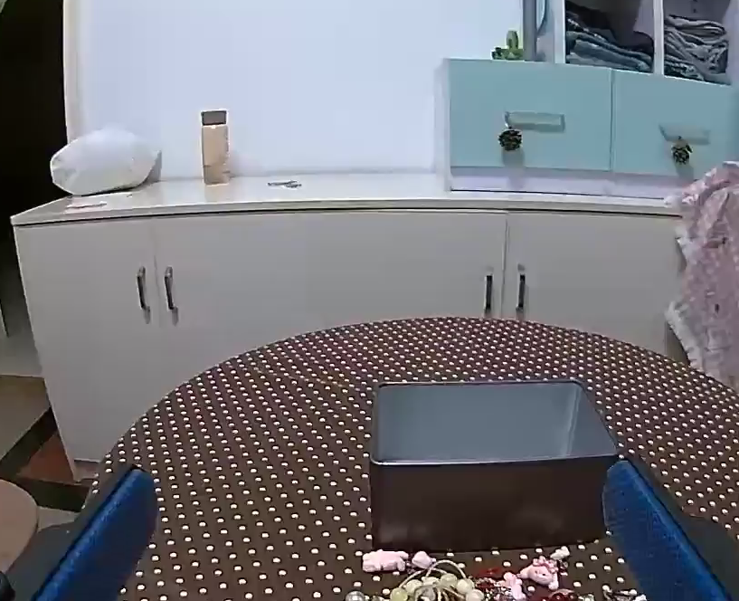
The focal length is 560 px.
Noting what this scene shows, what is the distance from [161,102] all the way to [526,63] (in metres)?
1.05

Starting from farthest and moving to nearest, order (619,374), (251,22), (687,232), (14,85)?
(14,85) > (251,22) > (687,232) > (619,374)

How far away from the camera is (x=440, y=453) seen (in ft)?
0.97

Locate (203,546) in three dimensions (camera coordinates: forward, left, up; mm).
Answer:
(310, 103, -150)

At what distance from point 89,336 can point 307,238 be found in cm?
60.1

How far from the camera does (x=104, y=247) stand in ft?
3.82

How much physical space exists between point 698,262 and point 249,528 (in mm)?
1094

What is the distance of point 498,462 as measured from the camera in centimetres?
28.2

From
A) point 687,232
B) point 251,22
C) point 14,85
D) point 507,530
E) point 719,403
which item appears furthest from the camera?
point 14,85

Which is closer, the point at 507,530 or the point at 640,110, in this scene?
the point at 507,530

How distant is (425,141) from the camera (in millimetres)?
1507

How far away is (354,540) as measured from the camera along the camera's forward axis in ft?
1.05

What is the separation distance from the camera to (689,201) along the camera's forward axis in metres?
1.05

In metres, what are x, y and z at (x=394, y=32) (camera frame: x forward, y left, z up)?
(1.410, -0.066, 0.736)

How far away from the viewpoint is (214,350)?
1.23m

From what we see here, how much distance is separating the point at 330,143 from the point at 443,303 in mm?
629

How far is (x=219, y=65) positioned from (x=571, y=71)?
3.159 ft

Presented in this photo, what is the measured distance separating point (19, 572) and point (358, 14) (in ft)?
5.15

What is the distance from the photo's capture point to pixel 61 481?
141.3 cm

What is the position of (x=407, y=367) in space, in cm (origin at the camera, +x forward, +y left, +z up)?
(54.2, -3.7, -6.5)

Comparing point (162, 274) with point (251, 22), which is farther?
point (251, 22)

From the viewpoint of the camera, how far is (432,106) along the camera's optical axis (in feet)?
4.83
